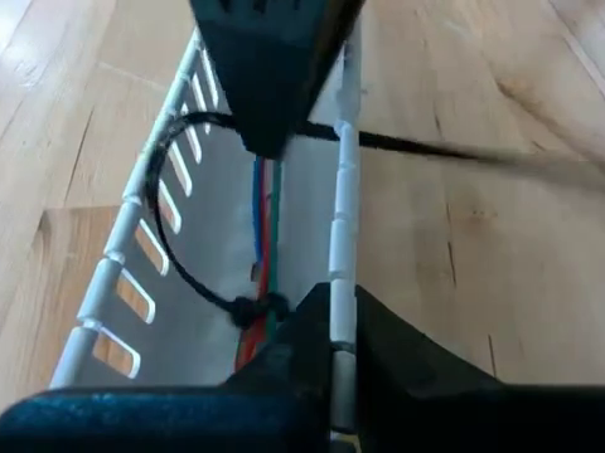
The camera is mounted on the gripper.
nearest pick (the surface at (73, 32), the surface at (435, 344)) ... the surface at (435, 344)
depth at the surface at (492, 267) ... 13.3 cm
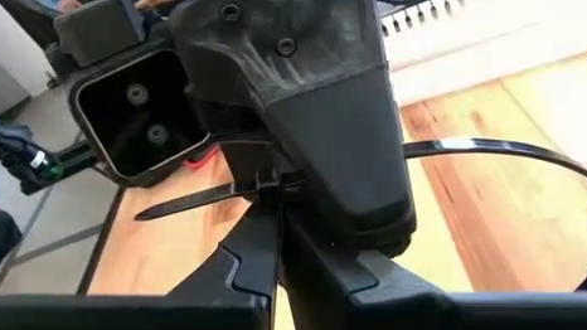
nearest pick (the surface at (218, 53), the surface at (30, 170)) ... the surface at (218, 53)
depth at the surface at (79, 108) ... 13.6 cm
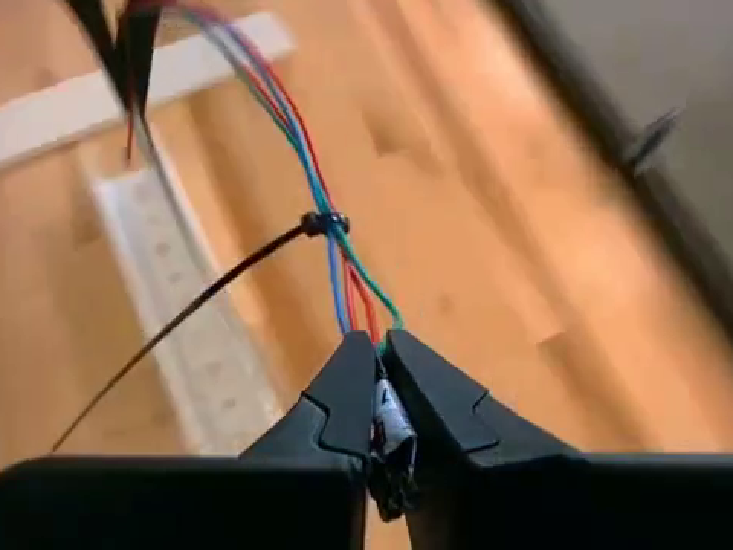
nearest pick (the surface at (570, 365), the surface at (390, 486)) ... the surface at (390, 486)
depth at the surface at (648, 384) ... 38.9 cm
